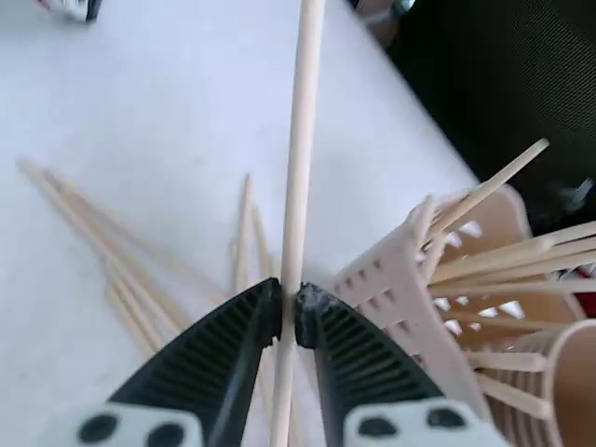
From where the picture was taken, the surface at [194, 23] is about 35.4 cm away.
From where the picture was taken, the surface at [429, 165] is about 41.4 cm away.
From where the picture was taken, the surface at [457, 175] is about 42.4 cm away.
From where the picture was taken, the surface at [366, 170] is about 37.9 cm away.
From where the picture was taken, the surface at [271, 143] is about 34.8 cm away.
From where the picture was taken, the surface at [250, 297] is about 12.3 cm away.
